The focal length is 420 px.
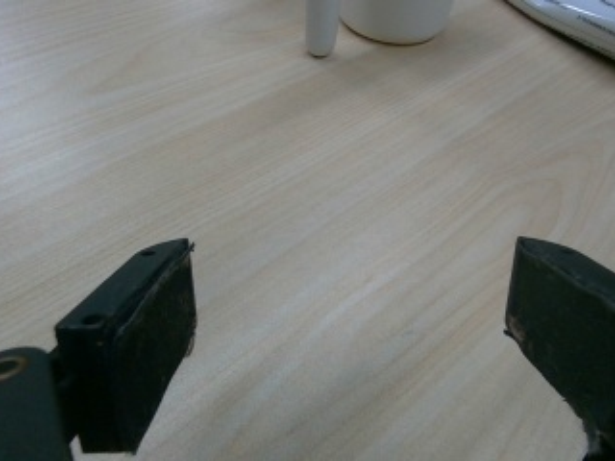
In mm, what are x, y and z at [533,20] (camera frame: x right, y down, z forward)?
(159, -148, 288)

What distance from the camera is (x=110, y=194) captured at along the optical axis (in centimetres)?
16.7

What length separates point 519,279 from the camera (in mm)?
92

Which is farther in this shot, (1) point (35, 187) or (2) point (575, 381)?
(1) point (35, 187)

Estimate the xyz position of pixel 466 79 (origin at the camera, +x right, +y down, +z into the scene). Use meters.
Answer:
(0.091, -0.086, 0.235)

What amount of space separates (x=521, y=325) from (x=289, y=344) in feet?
0.231

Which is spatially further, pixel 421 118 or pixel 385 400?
pixel 421 118

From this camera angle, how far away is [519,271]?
0.302 ft

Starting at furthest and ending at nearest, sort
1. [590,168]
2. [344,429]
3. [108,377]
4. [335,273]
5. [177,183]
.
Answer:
[590,168] > [177,183] > [335,273] > [344,429] > [108,377]

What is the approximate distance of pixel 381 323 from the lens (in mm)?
140

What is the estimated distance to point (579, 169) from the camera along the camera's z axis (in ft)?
0.637

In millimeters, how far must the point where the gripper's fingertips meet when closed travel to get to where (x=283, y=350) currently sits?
42

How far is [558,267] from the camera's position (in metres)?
0.080

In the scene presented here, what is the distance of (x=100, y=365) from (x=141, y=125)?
156mm

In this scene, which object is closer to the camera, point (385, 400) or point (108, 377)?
point (108, 377)

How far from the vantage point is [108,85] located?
0.211 m

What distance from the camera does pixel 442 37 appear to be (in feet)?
0.864

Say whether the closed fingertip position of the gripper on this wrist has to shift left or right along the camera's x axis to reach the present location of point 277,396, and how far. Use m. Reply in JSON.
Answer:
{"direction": "left", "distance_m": 0.022}

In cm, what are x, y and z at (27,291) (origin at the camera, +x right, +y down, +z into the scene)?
(-9.3, 2.0, 14.0)

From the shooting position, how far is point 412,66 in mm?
239

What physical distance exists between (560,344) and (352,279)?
0.256 ft

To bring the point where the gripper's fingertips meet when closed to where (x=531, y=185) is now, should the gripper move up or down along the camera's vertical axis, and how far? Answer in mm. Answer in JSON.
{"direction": "up", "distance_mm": 28}

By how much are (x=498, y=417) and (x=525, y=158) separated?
126 mm

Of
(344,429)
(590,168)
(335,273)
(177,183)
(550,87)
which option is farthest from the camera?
(550,87)

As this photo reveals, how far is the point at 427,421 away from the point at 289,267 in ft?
0.220

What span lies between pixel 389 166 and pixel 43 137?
0.153 m

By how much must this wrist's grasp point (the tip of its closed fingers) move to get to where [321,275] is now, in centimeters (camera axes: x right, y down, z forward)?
(-0.8, 0.9, 3.7)
